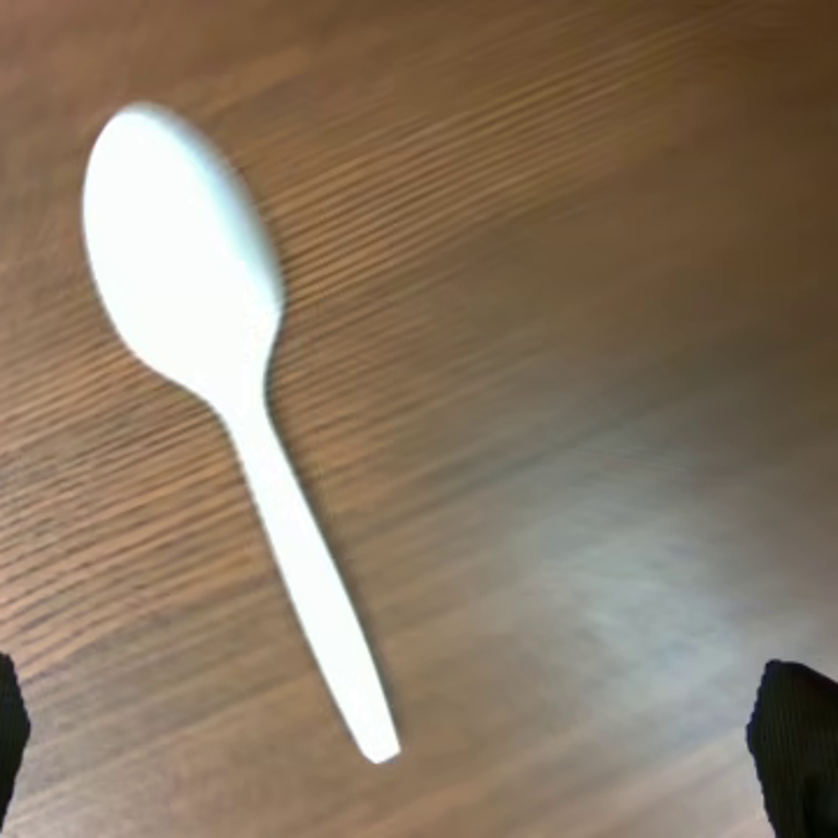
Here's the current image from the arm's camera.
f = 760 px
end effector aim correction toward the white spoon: Left: 1.9 inches, up: 1.5 inches
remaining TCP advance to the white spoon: 3.9 inches
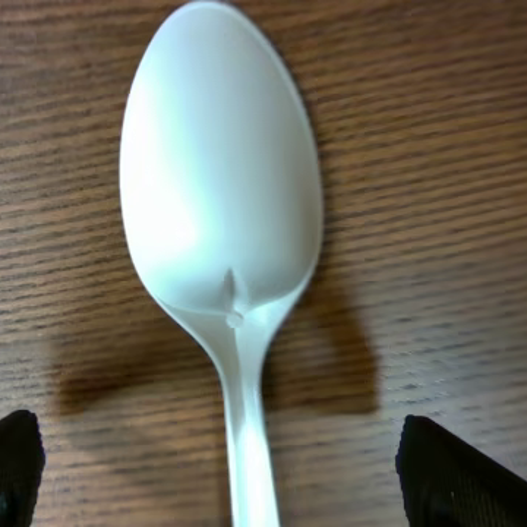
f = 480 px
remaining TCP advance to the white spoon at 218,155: 0.4 inches
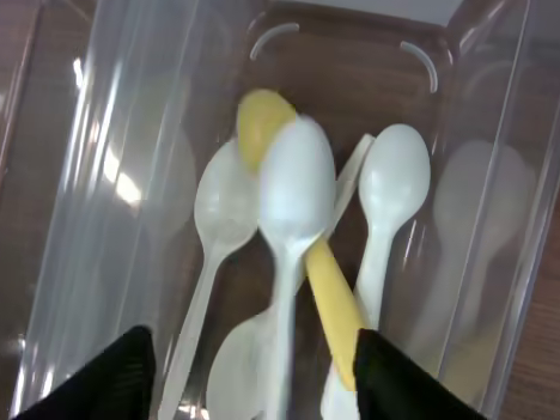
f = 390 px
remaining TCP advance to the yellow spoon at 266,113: 4.3 inches
